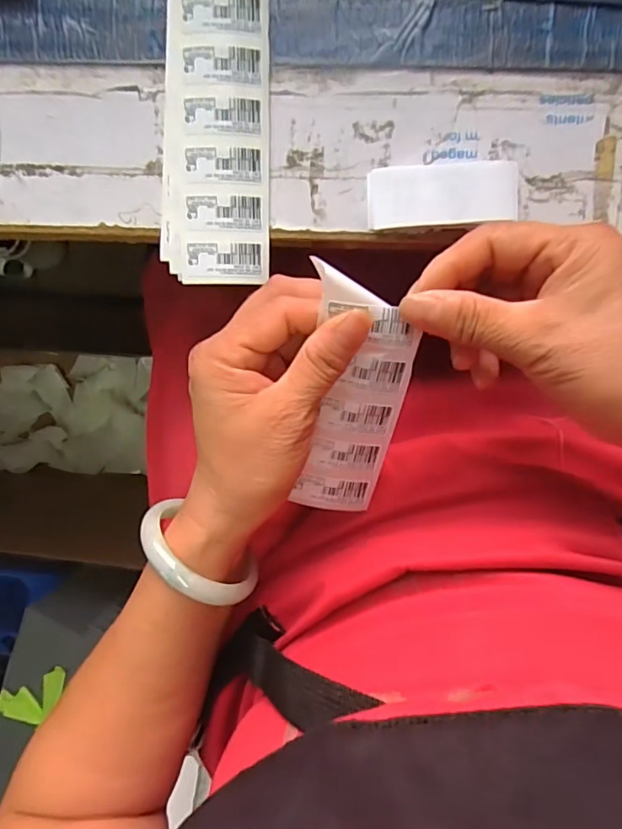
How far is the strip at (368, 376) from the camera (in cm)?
26.3
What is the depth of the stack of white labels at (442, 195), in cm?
28.2
